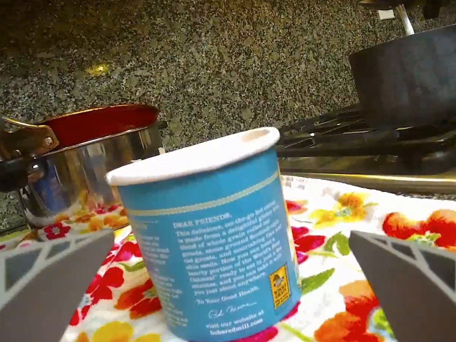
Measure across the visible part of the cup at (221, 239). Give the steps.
Real size ≈ 6.7 cm
Edges: (145, 262), (288, 221)
Size in the image = √((288 - 145)² + (262 - 221)²) = 149 px
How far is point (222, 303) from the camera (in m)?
0.149
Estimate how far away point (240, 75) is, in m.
0.812
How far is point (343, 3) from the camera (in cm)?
98.0
